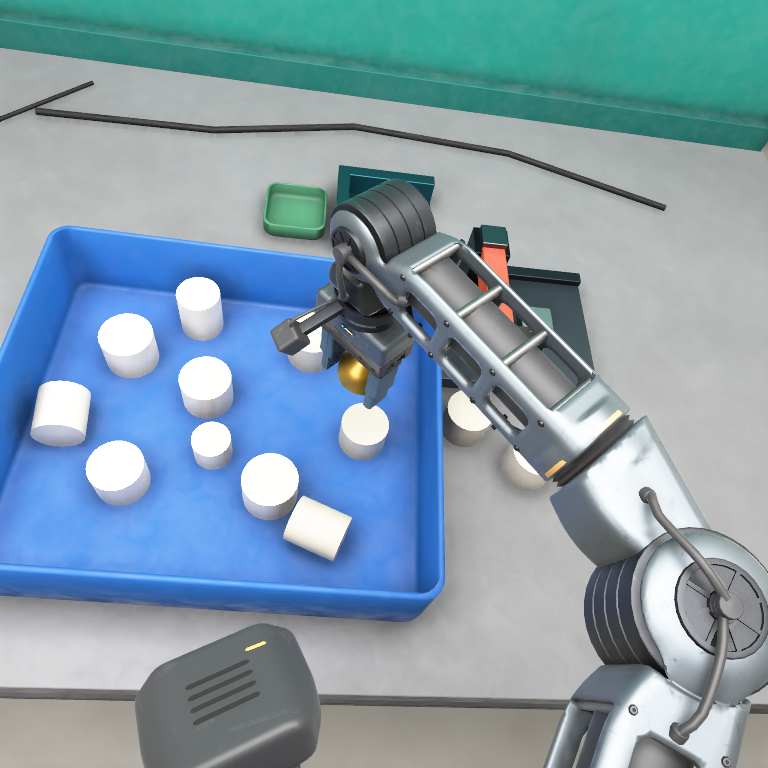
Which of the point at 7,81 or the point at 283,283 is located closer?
the point at 283,283

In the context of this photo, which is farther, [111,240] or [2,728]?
[2,728]

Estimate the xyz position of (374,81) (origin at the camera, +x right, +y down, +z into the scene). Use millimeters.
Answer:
(-20, -622, 1312)

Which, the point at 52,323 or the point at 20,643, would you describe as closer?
the point at 20,643

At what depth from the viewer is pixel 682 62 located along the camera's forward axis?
130.4 cm

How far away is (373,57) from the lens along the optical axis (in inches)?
51.15

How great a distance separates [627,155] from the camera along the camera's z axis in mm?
1292

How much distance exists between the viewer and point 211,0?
47.45 inches

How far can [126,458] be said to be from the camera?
0.753 metres

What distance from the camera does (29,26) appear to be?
1.219m

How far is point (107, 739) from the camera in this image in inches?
50.49

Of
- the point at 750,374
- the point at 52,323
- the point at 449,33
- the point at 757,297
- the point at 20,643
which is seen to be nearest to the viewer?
the point at 20,643

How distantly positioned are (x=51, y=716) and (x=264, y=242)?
105.1 centimetres

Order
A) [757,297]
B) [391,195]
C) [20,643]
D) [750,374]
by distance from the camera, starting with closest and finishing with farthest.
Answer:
1. [391,195]
2. [20,643]
3. [750,374]
4. [757,297]

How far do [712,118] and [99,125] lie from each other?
124.8cm

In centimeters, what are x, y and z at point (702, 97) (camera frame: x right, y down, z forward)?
(68.4, -61.5, 137.1)

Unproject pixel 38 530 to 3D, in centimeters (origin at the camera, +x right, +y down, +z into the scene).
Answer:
(-40.2, 17.1, 74.3)

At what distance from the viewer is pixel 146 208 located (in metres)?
1.032

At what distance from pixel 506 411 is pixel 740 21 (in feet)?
3.108

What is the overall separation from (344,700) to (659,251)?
91.6cm

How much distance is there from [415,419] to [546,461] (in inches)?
17.42

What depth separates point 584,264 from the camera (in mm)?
1113

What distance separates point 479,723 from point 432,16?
146.4 centimetres
